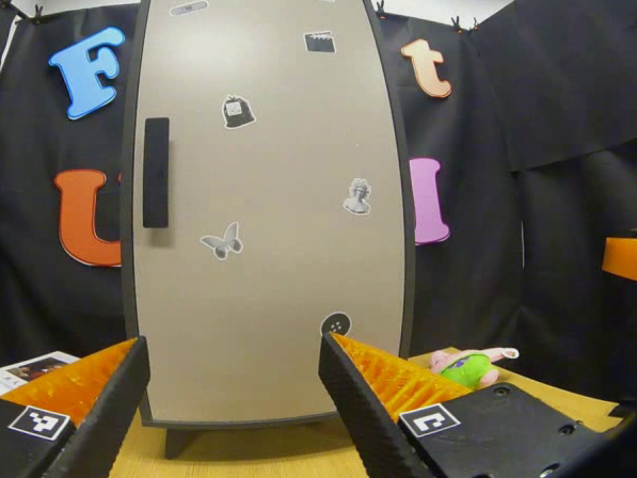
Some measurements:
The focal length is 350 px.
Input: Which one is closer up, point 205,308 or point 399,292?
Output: That's point 205,308.
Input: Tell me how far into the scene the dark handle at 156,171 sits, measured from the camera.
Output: Around 0.356 m.
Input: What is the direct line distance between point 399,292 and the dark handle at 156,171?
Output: It comes to 0.363 m.
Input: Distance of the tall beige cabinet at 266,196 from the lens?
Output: I'd say 0.402 m.
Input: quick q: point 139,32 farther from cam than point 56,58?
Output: nope
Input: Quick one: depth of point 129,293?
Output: Depth: 0.361 m.
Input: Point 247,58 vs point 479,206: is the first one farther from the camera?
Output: nope
